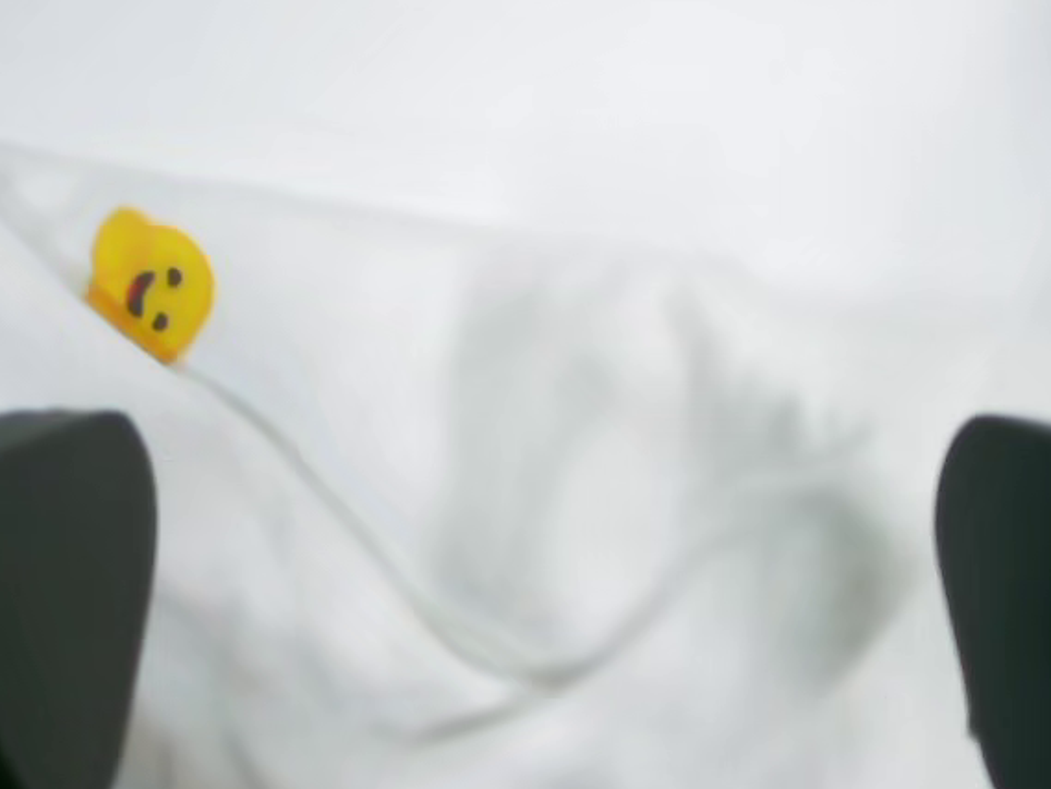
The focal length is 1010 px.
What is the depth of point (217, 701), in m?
0.224
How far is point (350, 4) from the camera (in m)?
0.223
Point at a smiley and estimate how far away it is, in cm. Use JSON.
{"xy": [150, 270], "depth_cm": 23.5}
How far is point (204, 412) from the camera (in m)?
0.228
